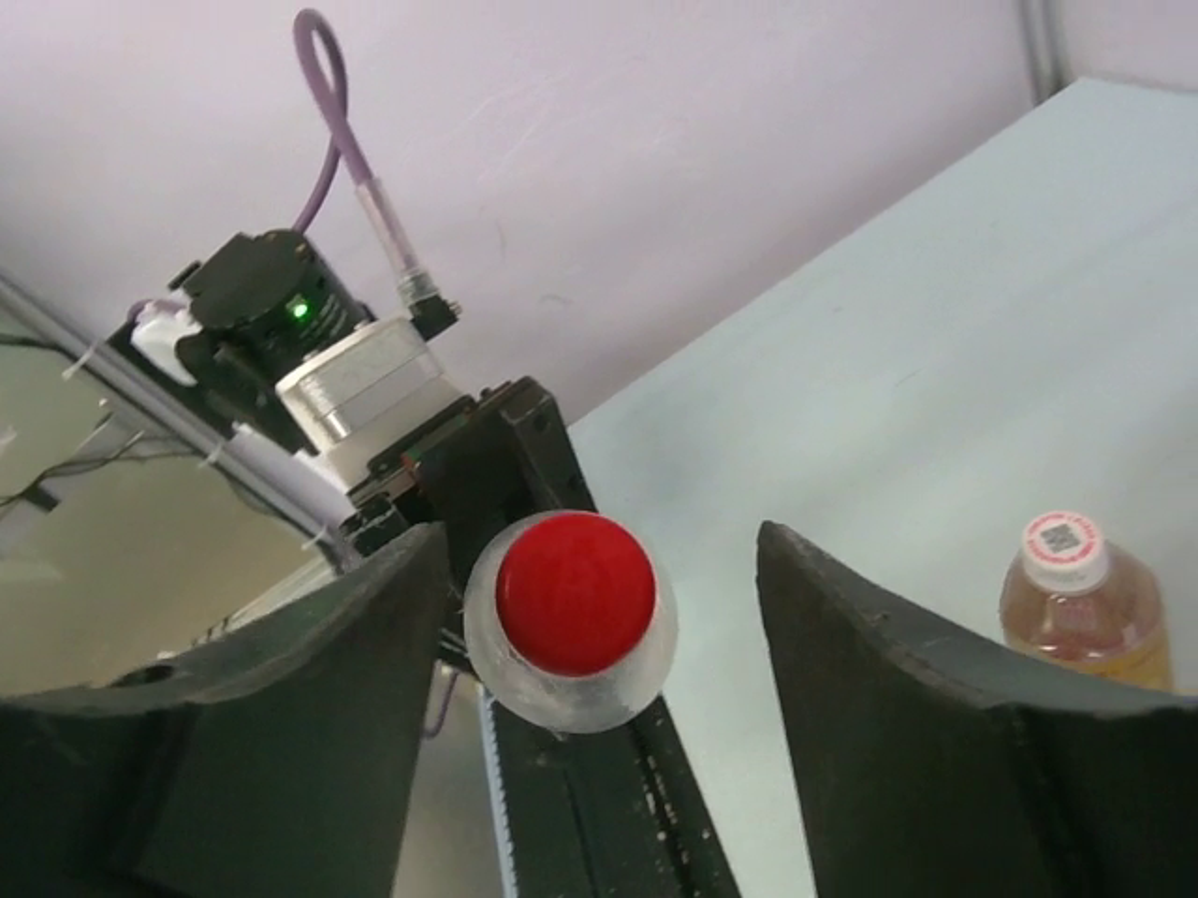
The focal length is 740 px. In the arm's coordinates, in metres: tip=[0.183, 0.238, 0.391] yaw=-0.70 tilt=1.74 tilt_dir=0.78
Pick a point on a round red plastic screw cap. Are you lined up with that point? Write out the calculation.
Round red plastic screw cap: at (575, 590)
Where the gripper would land, going straight down: (601, 536)
Offset right in the picture ≈ -0.002 m
Offset up in the picture ≈ -0.016 m
Picture right, in the arm's axes = (cos(yaw), sin(yaw)) = (cos(-0.70), sin(-0.70)) = (0.765, -0.644)
Picture up, in the arm's axes = (-sin(yaw), cos(yaw)) = (0.644, 0.765)
Move = offset right · picture right + offset up · picture up = -0.002 · (0.765, -0.644) + (-0.016) · (0.644, 0.765) = (-0.012, -0.011) m
New position = tip + move = (0.183, 0.238) + (-0.012, -0.011) = (0.171, 0.227) m
Length of the move = √((-0.012)² + (-0.011)²) = 0.016 m
Lined up (within 0.02 m)? 0.016 < 0.02, so yes
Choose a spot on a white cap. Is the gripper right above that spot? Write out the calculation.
White cap: at (1062, 550)
Where the gripper would land, going straight down: (601, 536)
Offset right in the picture ≈ 0.106 m
Offset up in the picture ≈ 0.096 m
Picture right, in the arm's axes = (cos(yaw), sin(yaw)) = (cos(-0.70), sin(-0.70)) = (0.765, -0.644)
Picture up, in the arm's axes = (-sin(yaw), cos(yaw)) = (0.644, 0.765)
Move = offset right · picture right + offset up · picture up = 0.106 · (0.765, -0.644) + 0.096 · (0.644, 0.765) = (0.143, 0.005) m
New position = tip + move = (0.183, 0.238) + (0.143, 0.005) = (0.326, 0.243) m
Length of the move = √(0.143² + 0.005²) = 0.143 m
Lined up (within 0.02 m)? 0.143 ≥ 0.02, so no
